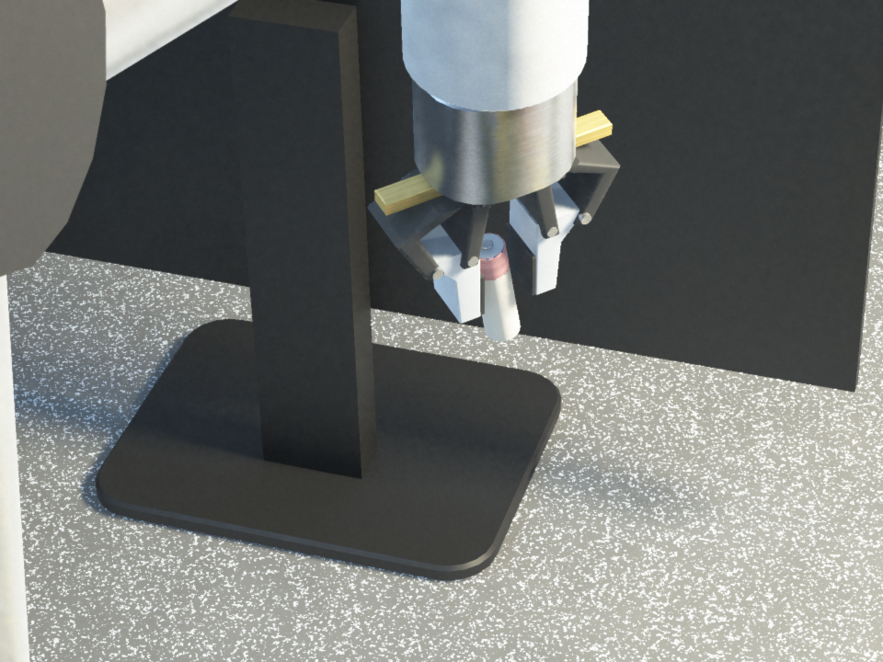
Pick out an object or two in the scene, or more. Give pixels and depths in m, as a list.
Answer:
- monitor [287, 218]: 1.262 m

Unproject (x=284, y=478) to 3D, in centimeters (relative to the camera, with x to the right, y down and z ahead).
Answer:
(-8.2, 7.8, 135.2)

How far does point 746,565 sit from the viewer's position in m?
1.305

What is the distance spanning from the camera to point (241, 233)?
4.304 feet

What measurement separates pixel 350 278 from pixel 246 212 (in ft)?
0.198

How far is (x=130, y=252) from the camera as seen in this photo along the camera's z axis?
1.343m

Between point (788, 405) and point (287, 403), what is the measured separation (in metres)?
0.279

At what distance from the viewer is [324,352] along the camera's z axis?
1306mm

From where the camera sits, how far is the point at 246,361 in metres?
1.433

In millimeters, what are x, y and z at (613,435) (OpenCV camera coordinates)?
(93, 56, 1390)

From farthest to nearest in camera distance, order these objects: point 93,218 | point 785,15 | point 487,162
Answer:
point 93,218 → point 785,15 → point 487,162

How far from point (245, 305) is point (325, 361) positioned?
19.3 cm

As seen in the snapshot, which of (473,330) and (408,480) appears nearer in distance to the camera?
(408,480)

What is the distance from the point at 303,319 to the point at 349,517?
10.8 centimetres

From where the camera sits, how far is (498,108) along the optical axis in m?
0.912

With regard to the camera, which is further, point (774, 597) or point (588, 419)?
point (588, 419)

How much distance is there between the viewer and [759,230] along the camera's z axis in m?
1.213

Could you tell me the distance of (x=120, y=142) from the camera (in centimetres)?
130.1
